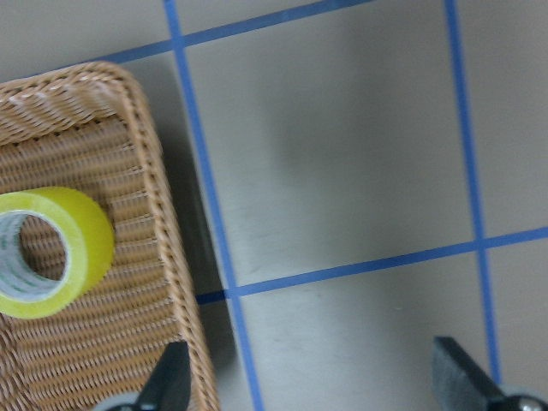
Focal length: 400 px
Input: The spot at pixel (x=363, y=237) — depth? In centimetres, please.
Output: 37.3
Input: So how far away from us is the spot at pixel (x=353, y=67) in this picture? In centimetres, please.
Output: 35.0
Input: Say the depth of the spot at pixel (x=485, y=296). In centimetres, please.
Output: 37.7
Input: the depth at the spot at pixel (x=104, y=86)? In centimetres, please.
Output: 29.7
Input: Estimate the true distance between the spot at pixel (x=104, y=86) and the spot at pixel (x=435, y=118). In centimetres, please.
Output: 27.7
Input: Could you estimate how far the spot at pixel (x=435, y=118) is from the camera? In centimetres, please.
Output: 35.4
